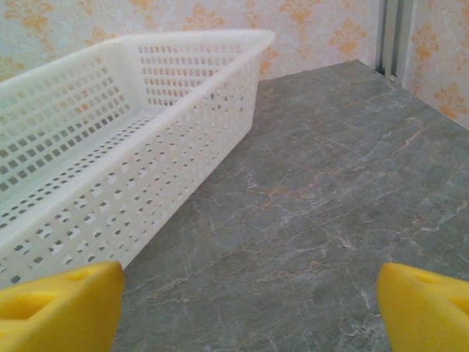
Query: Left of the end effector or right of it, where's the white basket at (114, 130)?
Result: left
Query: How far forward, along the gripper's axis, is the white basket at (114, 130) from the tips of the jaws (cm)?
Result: approximately 31.7cm
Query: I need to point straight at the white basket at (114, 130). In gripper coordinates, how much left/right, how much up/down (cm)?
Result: 18.5cm left, then 6.6cm down
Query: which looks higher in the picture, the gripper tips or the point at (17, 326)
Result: the gripper tips
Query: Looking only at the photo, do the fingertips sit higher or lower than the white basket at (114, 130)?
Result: lower
